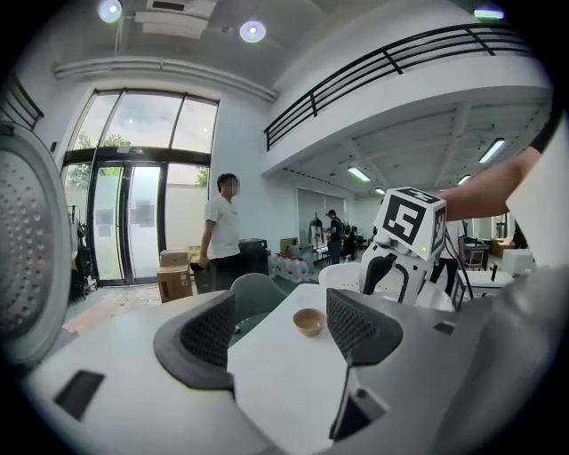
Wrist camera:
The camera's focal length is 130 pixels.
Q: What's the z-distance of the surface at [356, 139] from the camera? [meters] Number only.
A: 2.15
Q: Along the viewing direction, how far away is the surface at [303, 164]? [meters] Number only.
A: 3.45
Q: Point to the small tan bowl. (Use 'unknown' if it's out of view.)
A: [309, 321]
